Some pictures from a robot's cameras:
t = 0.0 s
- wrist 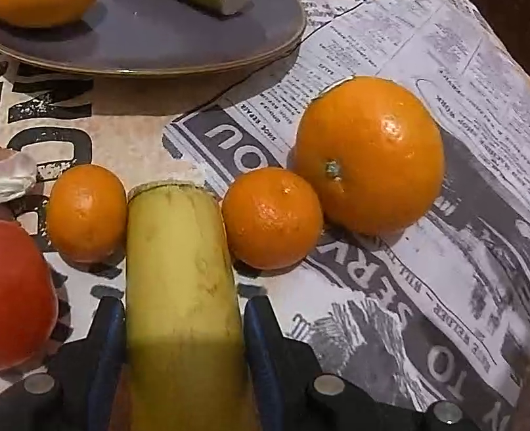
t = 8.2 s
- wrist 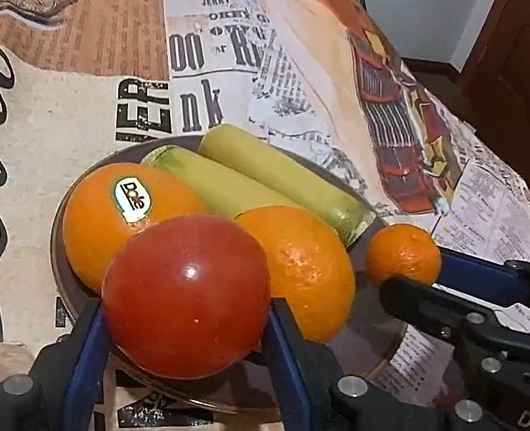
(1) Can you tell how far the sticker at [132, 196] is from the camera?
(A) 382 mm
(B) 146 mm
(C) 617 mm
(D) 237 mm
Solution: B
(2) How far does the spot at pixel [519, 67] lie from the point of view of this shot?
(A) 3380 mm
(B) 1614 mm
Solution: B
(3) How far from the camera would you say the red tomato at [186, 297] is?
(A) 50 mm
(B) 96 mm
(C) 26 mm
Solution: B
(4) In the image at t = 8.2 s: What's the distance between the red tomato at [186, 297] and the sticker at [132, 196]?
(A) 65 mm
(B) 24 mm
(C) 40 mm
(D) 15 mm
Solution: A
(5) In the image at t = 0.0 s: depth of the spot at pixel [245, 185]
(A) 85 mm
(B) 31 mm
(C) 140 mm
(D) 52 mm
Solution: C
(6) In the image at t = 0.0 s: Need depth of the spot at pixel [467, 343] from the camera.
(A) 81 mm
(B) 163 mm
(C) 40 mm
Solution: B
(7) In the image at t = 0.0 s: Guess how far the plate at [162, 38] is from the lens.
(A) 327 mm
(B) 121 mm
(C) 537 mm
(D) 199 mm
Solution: D
